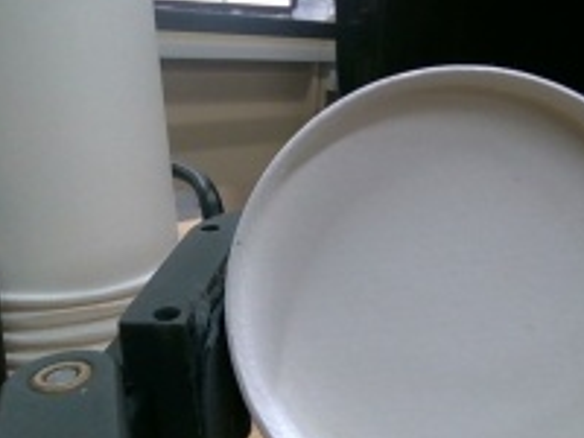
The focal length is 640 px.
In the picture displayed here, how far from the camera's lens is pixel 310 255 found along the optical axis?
0.091 metres

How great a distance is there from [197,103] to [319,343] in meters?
1.705

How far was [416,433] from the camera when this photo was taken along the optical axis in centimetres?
8.4

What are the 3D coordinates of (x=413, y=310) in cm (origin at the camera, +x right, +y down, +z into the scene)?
(1.7, 1.3, 8.7)

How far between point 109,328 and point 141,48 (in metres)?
0.078

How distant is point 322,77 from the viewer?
6.410 ft

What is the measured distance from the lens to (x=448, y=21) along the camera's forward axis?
4.113ft

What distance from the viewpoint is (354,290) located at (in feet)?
0.293

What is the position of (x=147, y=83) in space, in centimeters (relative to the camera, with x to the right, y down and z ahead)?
(-3.9, -3.8, 18.6)

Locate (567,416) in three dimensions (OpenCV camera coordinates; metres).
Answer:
(0.037, 0.027, 0.081)

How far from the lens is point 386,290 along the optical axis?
89 mm

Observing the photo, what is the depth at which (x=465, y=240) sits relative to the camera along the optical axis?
8.8cm

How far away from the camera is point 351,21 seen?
60.44 inches

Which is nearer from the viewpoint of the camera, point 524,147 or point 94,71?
point 524,147

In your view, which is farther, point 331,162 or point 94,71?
point 94,71

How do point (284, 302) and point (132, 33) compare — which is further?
point (132, 33)

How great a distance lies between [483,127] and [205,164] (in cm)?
175.7

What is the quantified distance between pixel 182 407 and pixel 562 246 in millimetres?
55

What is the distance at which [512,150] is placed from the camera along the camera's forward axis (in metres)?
0.088

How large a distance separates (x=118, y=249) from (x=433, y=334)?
0.118 metres

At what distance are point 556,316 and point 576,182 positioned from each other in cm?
1.9
